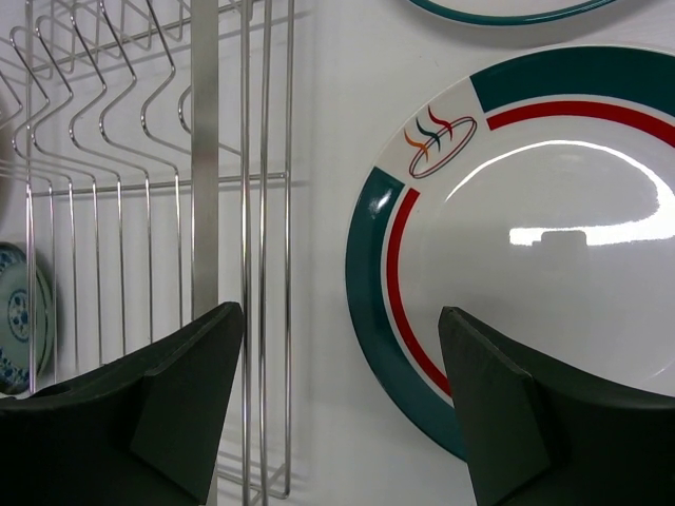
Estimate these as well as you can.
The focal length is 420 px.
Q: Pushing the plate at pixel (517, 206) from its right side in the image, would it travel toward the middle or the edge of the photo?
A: The middle
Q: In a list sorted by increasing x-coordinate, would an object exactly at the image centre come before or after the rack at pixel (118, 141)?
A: After
